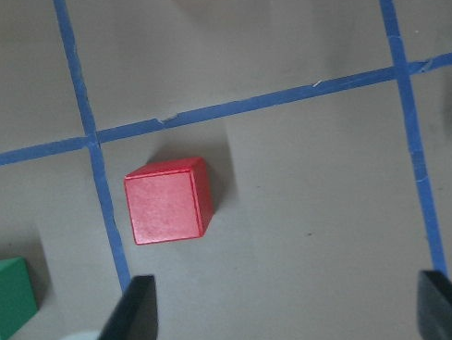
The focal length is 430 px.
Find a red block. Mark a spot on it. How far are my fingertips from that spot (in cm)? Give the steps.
Where the fingertips would meet: at (284, 282), depth ≈ 16.0 cm
Red block: at (169, 198), depth ≈ 28.9 cm
Ahead = object depth - fingertip depth = 28.9 - 16.0 = 12.9 cm
Right of the fingertips ≈ -6.7 cm
Down from the fingertips ≈ -1.0 cm
Distance = √(ahead² + right² + down²) = √(12.9² + (-6.7)² + (-1.0)²) = 14.6 cm
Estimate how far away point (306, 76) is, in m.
0.326
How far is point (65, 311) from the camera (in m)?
0.354
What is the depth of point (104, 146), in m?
0.340
